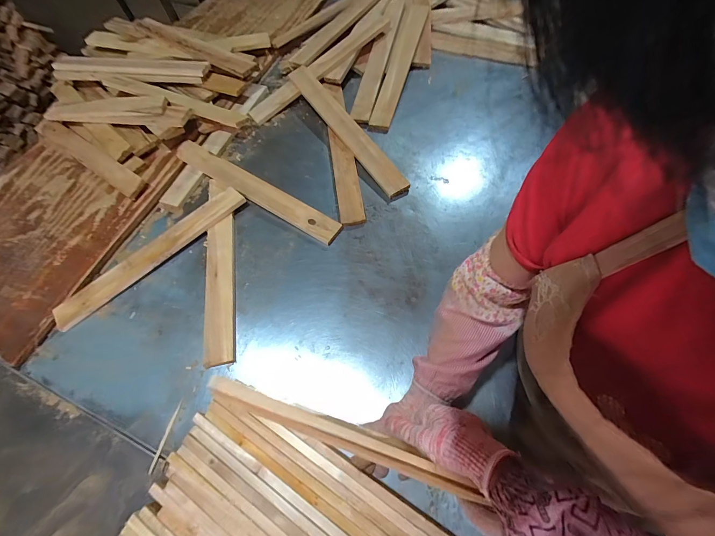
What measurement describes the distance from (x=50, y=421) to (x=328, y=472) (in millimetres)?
544

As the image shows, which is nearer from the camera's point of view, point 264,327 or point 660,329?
point 660,329

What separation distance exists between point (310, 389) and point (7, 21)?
2.199 metres

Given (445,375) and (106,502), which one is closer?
(445,375)

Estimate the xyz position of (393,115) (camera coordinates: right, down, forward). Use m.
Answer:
(0.098, -0.417, 0.843)

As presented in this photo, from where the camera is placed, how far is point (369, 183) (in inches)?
30.50

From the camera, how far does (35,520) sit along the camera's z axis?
1.691 feet

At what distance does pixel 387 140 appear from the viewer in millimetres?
828

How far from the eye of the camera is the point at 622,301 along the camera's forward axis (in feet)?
0.687

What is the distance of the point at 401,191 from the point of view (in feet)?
2.450

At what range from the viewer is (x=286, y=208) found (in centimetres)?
73.6

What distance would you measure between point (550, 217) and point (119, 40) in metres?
1.445

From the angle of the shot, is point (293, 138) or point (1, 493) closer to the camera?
point (1, 493)

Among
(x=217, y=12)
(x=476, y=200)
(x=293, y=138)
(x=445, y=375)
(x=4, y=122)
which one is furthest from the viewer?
(x=4, y=122)

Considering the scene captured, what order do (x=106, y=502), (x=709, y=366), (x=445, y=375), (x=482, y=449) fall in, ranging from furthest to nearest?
(x=106, y=502) > (x=445, y=375) > (x=482, y=449) > (x=709, y=366)

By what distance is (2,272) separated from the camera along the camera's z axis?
2.364 feet

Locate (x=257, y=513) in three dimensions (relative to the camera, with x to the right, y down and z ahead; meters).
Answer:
(-0.145, 0.355, 0.446)

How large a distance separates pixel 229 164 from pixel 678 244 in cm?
86.5

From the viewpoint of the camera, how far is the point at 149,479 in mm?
519

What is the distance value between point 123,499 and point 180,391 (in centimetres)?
17.5

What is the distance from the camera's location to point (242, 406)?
504mm

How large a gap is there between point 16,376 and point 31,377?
3.7 cm

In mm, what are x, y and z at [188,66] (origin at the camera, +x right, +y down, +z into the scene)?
(-500, -597, 914)
